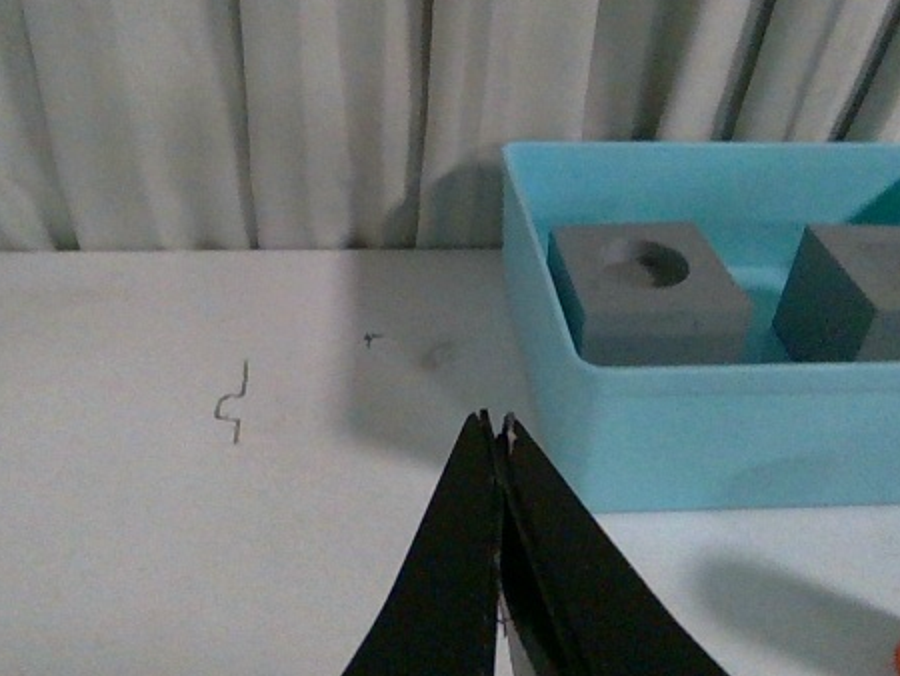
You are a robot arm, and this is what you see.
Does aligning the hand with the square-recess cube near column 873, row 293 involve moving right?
Yes.
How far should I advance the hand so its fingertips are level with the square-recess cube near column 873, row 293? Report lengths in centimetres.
28.1
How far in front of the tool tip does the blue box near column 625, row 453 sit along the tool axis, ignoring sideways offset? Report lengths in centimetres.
20.4
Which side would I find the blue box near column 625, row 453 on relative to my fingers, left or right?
right
